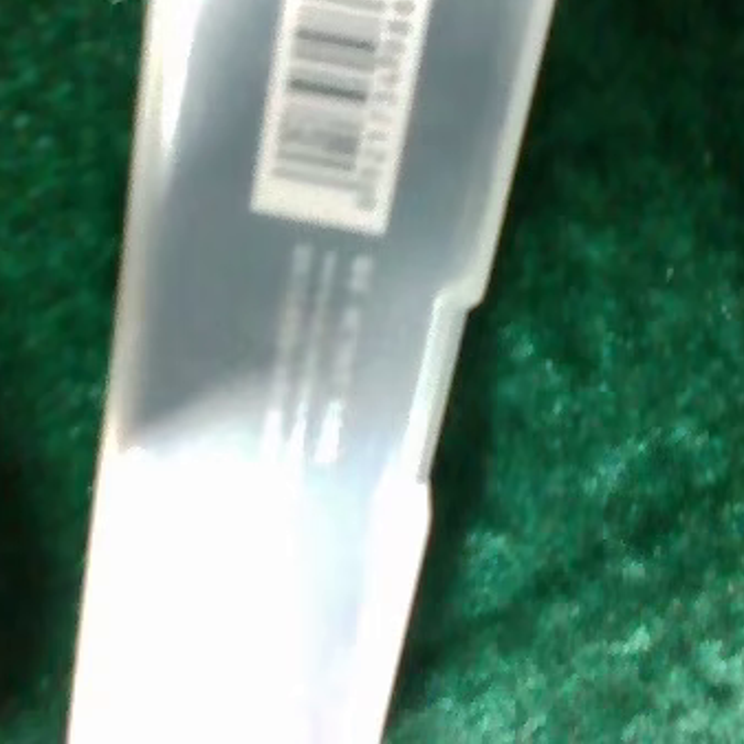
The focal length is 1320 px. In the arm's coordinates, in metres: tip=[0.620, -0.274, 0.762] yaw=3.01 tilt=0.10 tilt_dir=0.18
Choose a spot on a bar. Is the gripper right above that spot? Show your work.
Bar: pixel (324, 236)
Where the gripper would land: (413, 445)
Error right in the picture ≈ -0.009 m
Error up in the picture ≈ 0.024 m
Picture right, in the arm's axes = (cos(yaw), sin(yaw)) = (cos(3.01), sin(3.01)) = (-0.991, 0.131)
Picture up, in the arm's axes = (-sin(yaw), cos(yaw)) = (-0.131, -0.991)
Move = error right × picture right + error up × picture up = -0.009 × (-0.991, 0.131) + 0.024 × (-0.131, -0.991) = (0.006, -0.025) m
Goal = tip + move = (0.620, -0.274) + (0.006, -0.025) = (0.626, -0.299) m
Distance to move = √(0.006² + (-0.025)²) = 0.026 m
Lined up (within 0.02 m)? 0.026 ≥ 0.02, so no
